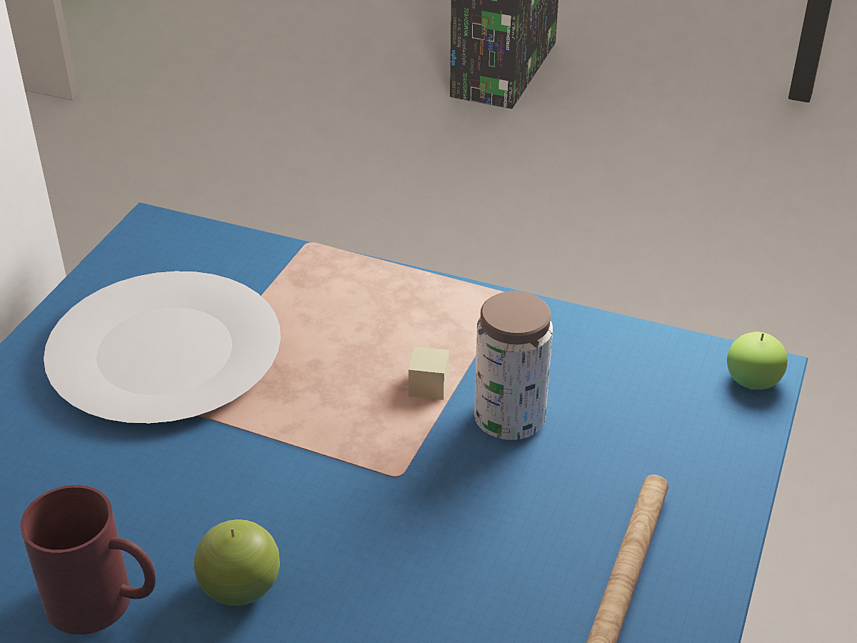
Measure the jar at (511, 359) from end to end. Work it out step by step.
Physical size ≈ 15.6 cm
Edges: (506, 438), (517, 292)
Size in the image = √((517 − 506)² + (438 − 292)²) = 146 px
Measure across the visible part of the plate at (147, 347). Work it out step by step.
Physical size ≈ 26.1 cm
Edges: (43, 357), (280, 336)
Size in the image = √((280 − 43)² + (357 − 336)²) = 238 px
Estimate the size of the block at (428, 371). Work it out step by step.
Physical size ≈ 5.3 cm
Edges: (426, 397), (430, 348)
Size in the image = √((430 − 426)² + (397 − 348)²) = 49 px
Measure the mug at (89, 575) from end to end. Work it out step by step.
Physical size ≈ 13.3 cm
Edges: (36, 499), (119, 618)
Size in the image = √((119 − 36)² + (618 − 499)²) = 145 px
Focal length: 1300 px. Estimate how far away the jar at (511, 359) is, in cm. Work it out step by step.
Depth = focal length × physical size ÷ size in the image = 1300 × 15.6 ÷ 146 = 138.9 cm
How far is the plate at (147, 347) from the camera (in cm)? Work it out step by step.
Depth = focal length × physical size ÷ size in the image = 1300 × 26.1 ÷ 238 = 142.6 cm
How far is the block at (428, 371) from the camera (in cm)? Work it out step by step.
Depth = focal length × physical size ÷ size in the image = 1300 × 5.3 ÷ 49 = 140.6 cm
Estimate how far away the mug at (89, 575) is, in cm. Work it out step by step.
Depth = focal length × physical size ÷ size in the image = 1300 × 13.3 ÷ 145 = 119.2 cm
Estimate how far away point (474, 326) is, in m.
1.500
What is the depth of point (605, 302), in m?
2.814
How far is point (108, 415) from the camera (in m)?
1.363
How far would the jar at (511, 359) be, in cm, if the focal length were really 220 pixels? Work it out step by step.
Depth = focal length × physical size ÷ size in the image = 220 × 15.6 ÷ 146 = 23.5 cm
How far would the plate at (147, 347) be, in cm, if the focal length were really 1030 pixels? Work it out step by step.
Depth = focal length × physical size ÷ size in the image = 1030 × 26.1 ÷ 238 = 113.0 cm
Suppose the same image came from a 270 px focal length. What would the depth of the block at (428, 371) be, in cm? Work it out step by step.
Depth = focal length × physical size ÷ size in the image = 270 × 5.3 ÷ 49 = 29.2 cm
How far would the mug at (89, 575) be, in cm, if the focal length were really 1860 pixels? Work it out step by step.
Depth = focal length × physical size ÷ size in the image = 1860 × 13.3 ÷ 145 = 170.6 cm
